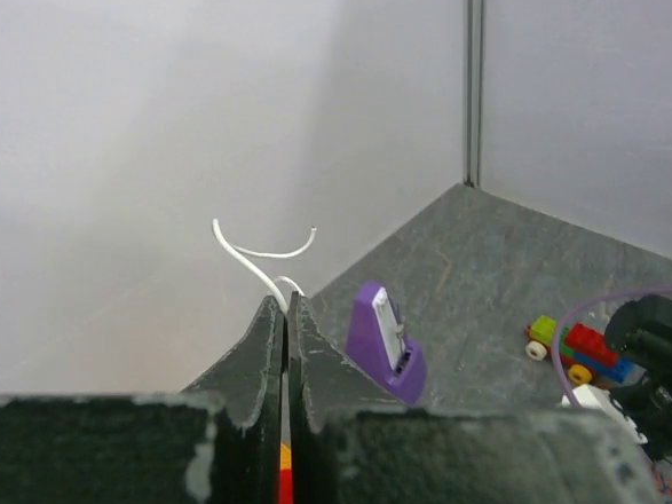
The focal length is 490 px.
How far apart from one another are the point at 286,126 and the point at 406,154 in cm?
31.0

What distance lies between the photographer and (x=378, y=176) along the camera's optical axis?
0.930 metres

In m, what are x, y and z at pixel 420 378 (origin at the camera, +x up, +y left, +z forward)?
(-0.187, -0.122, 0.745)

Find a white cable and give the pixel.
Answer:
(247, 262)

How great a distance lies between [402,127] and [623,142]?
368 mm

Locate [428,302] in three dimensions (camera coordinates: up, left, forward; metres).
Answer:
(-0.088, -0.158, 0.876)

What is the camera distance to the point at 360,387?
0.082m

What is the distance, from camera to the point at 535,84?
0.916 metres

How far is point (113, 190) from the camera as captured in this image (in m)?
0.586

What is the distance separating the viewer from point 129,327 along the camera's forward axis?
0.681 metres

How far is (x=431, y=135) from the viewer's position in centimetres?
98.9

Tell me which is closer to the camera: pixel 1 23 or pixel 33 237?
pixel 1 23

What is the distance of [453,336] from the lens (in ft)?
2.677

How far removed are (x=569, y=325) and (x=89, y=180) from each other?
72.2 cm

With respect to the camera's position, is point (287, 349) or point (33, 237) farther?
point (33, 237)

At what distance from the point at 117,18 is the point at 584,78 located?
735 mm

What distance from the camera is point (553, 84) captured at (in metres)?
0.894

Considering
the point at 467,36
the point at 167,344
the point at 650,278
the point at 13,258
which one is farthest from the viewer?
the point at 467,36
